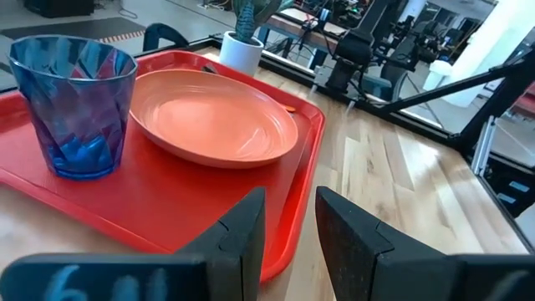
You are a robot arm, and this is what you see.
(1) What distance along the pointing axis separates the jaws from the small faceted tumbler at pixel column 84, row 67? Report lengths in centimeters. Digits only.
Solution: 17.3
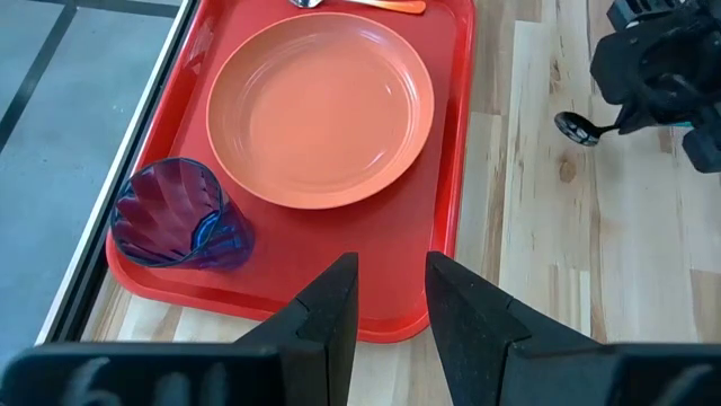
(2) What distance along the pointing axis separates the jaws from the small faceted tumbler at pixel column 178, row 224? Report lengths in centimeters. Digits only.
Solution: 23.8
